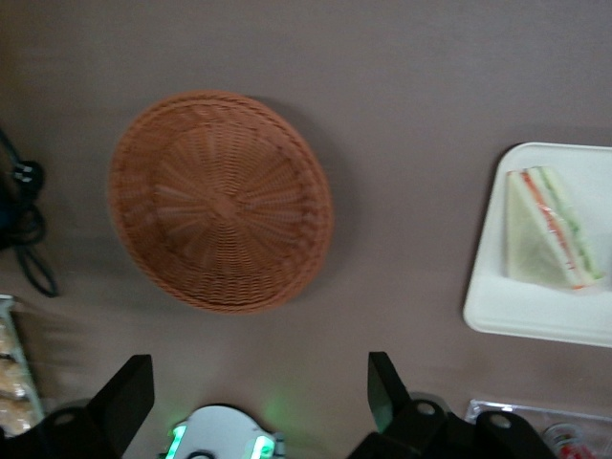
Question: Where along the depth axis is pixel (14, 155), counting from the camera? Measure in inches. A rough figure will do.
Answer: 21

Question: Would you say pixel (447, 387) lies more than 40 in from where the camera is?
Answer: no

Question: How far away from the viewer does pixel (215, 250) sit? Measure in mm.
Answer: 533

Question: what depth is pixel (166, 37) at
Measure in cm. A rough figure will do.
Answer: 45

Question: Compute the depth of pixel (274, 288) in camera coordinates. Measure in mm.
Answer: 507

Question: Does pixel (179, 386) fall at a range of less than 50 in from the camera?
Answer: yes

